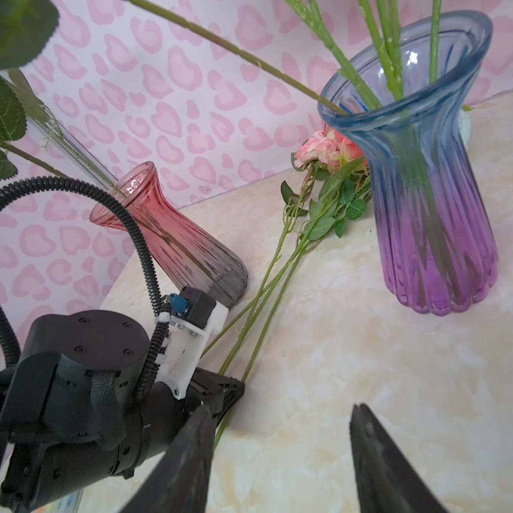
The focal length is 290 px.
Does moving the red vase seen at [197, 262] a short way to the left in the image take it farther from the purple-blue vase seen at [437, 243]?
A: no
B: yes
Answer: B: yes
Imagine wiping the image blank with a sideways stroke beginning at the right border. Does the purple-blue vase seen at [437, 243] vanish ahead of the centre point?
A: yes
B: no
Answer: A: yes
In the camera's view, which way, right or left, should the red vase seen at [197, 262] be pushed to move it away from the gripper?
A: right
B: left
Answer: B: left
